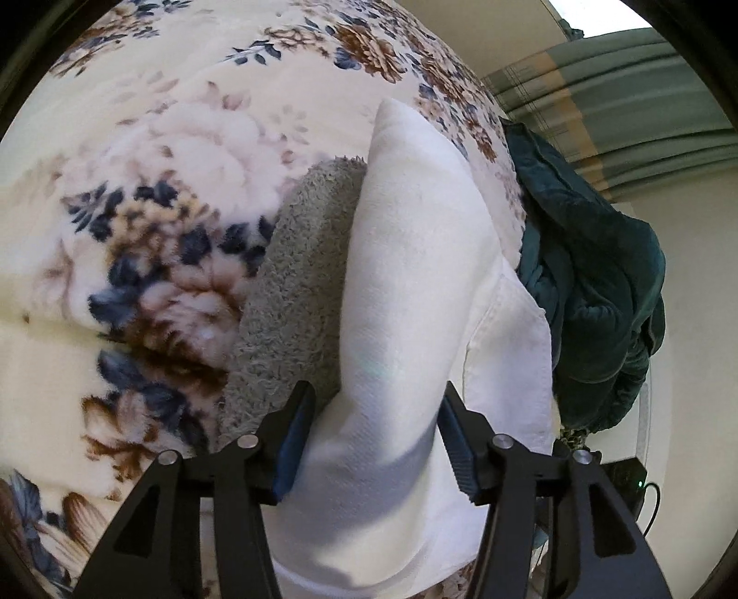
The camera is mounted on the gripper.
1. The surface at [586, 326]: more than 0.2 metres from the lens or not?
yes
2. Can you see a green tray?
no
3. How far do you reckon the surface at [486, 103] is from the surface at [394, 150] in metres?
I'd say 0.815 metres.
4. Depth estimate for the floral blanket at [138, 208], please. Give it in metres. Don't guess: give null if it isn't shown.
It's roughly 0.121 metres from the lens.
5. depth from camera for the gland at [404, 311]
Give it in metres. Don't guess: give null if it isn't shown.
null
